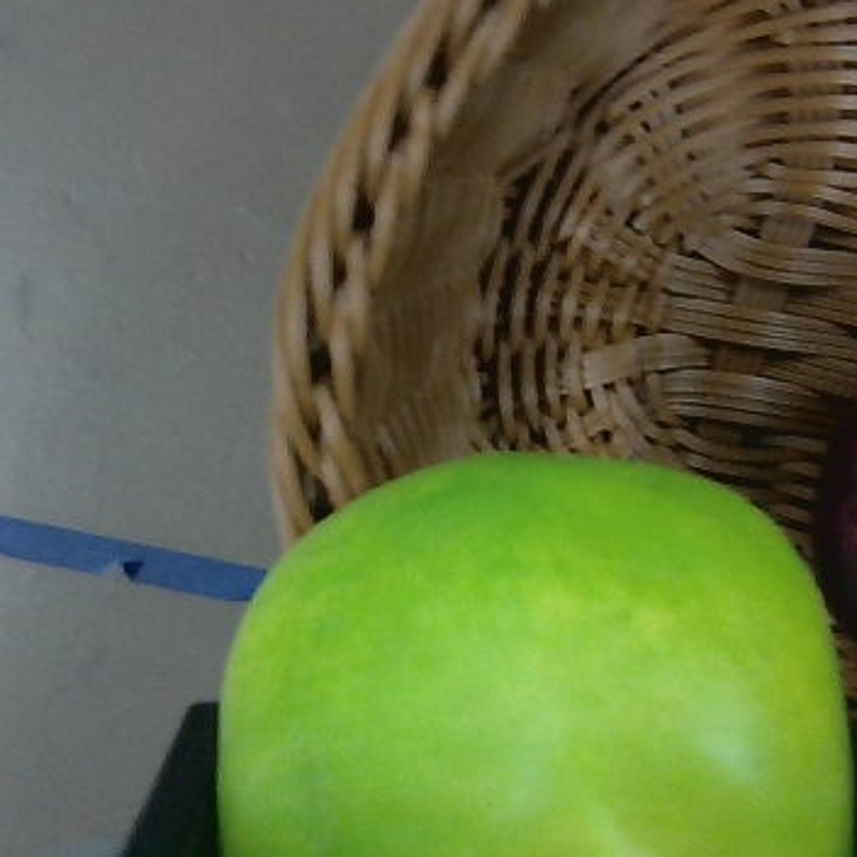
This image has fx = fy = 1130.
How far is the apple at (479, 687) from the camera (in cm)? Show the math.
Real size ~ 8.3 cm
Opposite edges: (222, 687), (841, 687)
Apparent size = 841 - 222 = 619 px
Distance from the camera = focal length * real size / apparent size = 1130 * 8.3 / 619 = 15.2 cm
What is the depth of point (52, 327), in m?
0.260
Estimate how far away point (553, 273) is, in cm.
24.7
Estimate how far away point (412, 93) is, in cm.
18.2
